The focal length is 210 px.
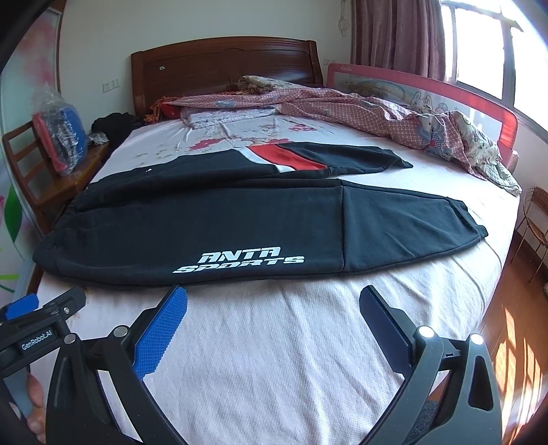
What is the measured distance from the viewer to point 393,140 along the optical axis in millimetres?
665

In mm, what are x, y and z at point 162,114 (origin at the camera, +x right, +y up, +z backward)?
(-714, 736, -1065)

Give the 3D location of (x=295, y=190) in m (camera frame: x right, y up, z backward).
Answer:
(0.036, 0.065, -0.353)

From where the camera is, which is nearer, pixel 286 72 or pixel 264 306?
pixel 264 306

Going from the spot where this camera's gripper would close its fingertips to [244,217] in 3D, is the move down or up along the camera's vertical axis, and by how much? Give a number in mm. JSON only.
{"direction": "up", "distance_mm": 54}

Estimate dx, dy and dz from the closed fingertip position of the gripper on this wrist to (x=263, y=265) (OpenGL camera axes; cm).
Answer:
(-1.3, 0.0, -8.6)

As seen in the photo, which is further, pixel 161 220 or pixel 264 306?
pixel 161 220

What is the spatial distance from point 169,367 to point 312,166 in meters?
0.411

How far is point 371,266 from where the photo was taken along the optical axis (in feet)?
0.735

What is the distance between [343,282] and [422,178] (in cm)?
42.1

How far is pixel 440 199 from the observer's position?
34.9cm

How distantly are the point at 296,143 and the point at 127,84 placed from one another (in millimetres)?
1733

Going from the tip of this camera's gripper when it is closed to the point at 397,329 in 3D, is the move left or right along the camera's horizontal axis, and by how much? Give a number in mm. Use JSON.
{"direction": "right", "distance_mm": 48}

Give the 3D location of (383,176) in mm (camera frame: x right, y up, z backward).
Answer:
(252, 123, -432)

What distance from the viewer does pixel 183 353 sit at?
158mm

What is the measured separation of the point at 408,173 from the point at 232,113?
863 millimetres

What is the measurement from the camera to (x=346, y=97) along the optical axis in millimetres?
849

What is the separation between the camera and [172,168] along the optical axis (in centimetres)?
37.7

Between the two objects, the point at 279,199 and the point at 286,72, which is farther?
the point at 286,72

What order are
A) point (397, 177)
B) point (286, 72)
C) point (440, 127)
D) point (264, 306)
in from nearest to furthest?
1. point (264, 306)
2. point (397, 177)
3. point (440, 127)
4. point (286, 72)

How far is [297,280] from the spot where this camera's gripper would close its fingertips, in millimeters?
97

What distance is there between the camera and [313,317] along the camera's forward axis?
19.1 centimetres

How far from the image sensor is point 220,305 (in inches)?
7.84

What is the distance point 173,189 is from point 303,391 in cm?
35.8

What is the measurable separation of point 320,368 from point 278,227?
18.5cm

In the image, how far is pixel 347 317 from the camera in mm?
189

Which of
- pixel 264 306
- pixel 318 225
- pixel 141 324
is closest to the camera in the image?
pixel 141 324
